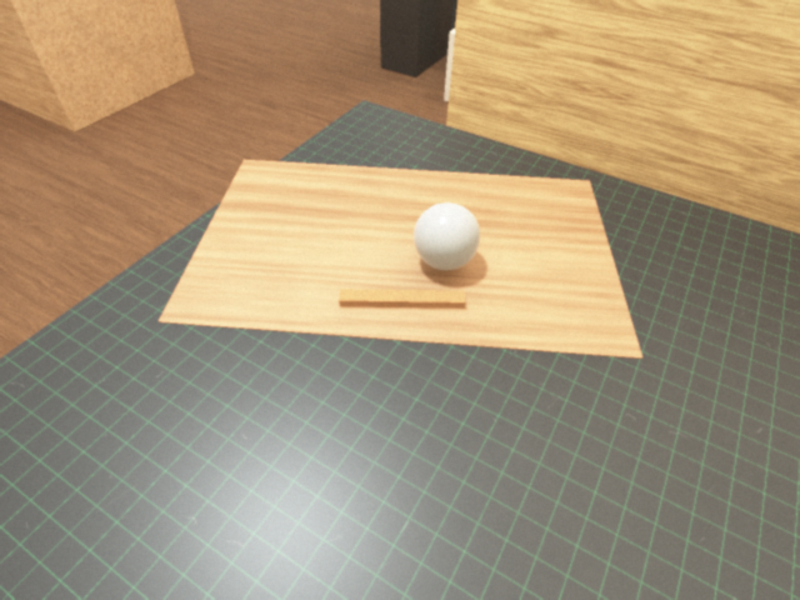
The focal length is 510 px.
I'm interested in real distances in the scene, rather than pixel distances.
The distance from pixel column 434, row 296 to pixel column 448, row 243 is 45 mm.
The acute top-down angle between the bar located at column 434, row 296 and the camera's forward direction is 89 degrees.
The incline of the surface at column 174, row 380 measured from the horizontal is 0 degrees.
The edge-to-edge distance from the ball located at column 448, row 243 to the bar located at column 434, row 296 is 20 mm.
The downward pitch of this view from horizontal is 47 degrees.
